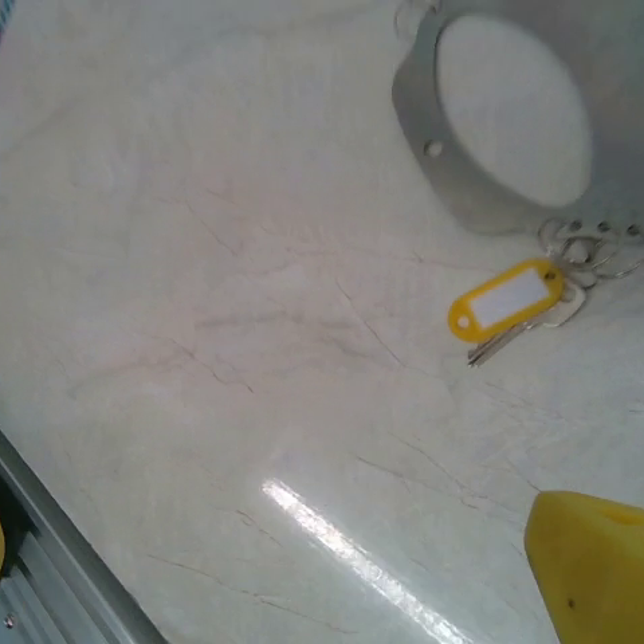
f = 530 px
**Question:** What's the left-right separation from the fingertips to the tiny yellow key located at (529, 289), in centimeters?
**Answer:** 11.4 cm to the right

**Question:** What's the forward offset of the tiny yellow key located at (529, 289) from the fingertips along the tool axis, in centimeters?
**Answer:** around 13.7 cm

